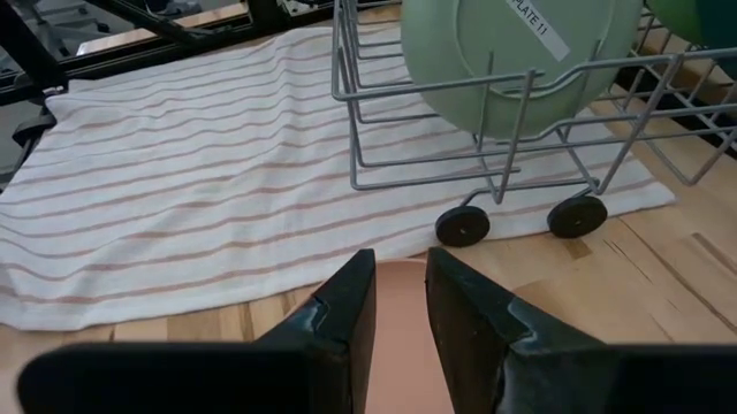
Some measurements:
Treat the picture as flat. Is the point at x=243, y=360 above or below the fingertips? Below
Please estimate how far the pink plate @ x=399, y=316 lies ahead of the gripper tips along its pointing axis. Approximately 15.1 centimeters
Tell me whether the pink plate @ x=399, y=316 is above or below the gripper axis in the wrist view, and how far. 12.8 centimeters down
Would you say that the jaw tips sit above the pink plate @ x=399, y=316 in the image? Yes
